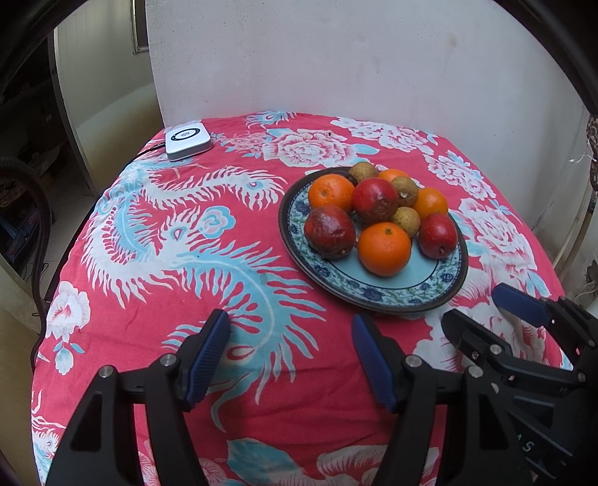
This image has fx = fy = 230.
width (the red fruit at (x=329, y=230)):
2.9 cm
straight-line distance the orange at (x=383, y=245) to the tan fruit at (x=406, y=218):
4.4 cm
